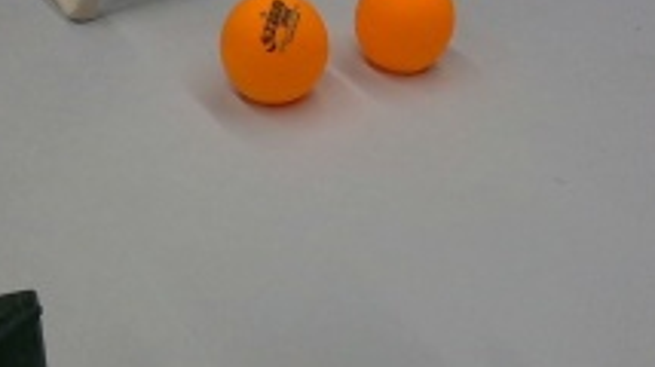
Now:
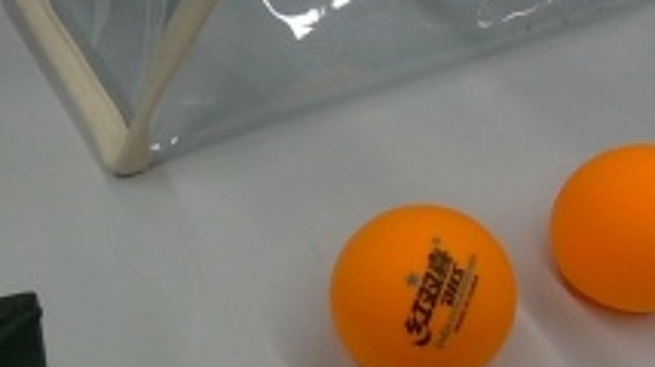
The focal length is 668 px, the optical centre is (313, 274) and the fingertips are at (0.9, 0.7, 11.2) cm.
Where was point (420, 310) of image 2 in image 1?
[269, 29]
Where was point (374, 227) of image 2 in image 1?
[243, 3]
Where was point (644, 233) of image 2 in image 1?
[400, 10]
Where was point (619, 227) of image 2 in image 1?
[387, 9]
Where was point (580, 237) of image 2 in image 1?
[369, 22]
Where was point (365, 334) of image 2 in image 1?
[239, 57]
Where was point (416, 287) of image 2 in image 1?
[265, 17]
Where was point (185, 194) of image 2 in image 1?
[124, 31]
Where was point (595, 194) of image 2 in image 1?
out of view
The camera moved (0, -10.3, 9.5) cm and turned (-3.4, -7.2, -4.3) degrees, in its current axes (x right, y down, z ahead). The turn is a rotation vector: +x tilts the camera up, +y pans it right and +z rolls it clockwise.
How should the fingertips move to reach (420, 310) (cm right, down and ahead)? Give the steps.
In image 1: (269, 29)
Lens distortion: small
Corrected for the turn = (269, 29) rotated by (3.4, 7.2, 4.3) degrees = (373, -17)
Shift in y = -17 - 310 = -327 px
Pixels from centre = -17 - 274 = -291 px
Depth = (focal length · move down - pixels from centre · move ahead) / shift = (668 · (-10.3) - (-291) · 9.5) / (-327) = (-6880.4 - (-2764.5)) / (-327) = -4115.9 / (-327) = 12.6 cm
Right of the camera = (x - centre x) · depth / focal length = (420 - 313) · 12.6 / 668 = 2.0 cm
Down from the camera = (y - centre y) · depth / focal length = (310 - 274) · 12.6 / 668 = 0.7 cm
Offset = (right, down, depth) - fingertips = (2.0, 0.7, 12.6) - (0.9, 0.7, 11.2) = (1.1, 0.0, 1.4) cm
Would closing now pinch that exact spot? maybe
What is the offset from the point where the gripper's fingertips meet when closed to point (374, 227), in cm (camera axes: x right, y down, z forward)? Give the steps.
In image 1: (243, 3)
Lens distortion: small
Corrected for the turn = (243, 3) rotated by (3.4, 7.2, 4.3) degrees = (349, -45)
Shift in y = -45 - 227 = -272 px
Pixels from centre = -45 - 274 = -319 px
Depth = (focal length · move down - pixels from centre · move ahead) / shift = (668 · (-10.3) - (-319) · 9.5) / (-272) = (-6880.4 - (-3030.5)) / (-272) = -3849.9 / (-272) = 14.2 cm
Right of the camera = (x - centre x) · depth / focal length = (374 - 313) · 14.2 / 668 = 1.3 cm
Down from the camera = (y - centre y) · depth / focal length = (227 - 274) · 14.2 / 668 = -1.0 cm
Offset = (right, down, depth) - fingertips = (1.3, -1.0, 14.2) - (0.9, 0.7, 11.2) = (0.4, -1.7, 3.0) cm
Would closing now pinch that exact spot? no
